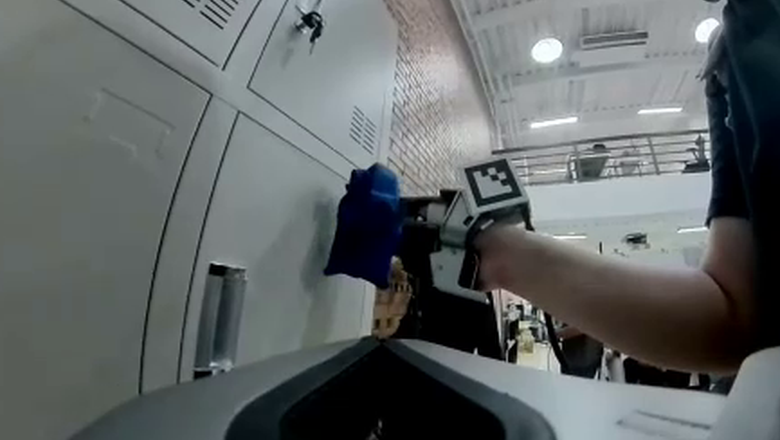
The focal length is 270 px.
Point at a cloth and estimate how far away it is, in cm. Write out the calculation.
Position in the image: (366, 224)
Endpoints: (358, 278), (381, 167)
Span in the image = √((381 − 358)² + (278 − 167)²) = 113 px
Physical span ≈ 13.9 cm
Depth = focal length × physical span ÷ span in the image = 270 × 13.9 ÷ 113 = 33.2 cm
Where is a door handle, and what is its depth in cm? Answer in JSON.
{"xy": [217, 316], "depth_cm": 20.7}
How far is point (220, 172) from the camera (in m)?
0.224
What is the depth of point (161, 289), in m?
0.170
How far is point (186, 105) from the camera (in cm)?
19.6
